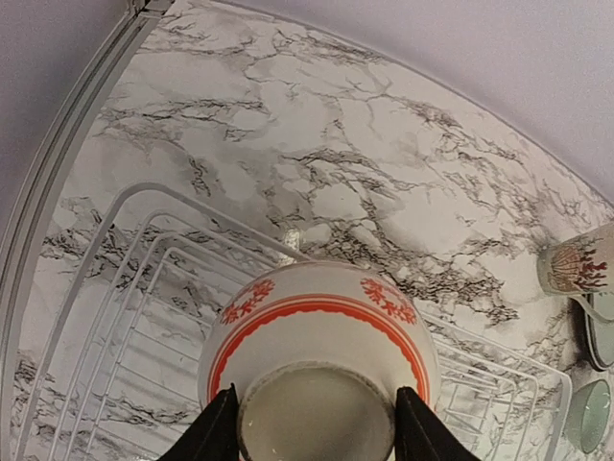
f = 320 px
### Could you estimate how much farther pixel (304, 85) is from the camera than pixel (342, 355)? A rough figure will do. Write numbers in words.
twenty-five centimetres

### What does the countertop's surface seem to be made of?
Marble or marble-look material

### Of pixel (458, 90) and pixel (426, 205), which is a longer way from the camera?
pixel (458, 90)

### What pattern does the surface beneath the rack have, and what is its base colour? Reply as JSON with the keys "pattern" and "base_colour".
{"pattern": "dark marble-like veins", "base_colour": "white"}

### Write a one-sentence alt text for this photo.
A gripper holds pale dishware with red decoration above a white rack on a veined countertop.

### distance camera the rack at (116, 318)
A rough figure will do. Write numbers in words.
twenty-three centimetres

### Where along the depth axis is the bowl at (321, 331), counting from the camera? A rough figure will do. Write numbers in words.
eleven centimetres

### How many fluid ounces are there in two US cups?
16 fluid ounces

